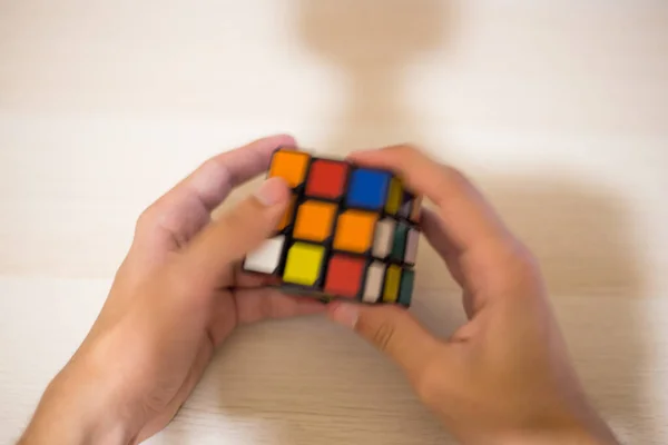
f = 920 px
For the orange square located at (355, 230), is its width over 4 cm? Return a boolean.
false
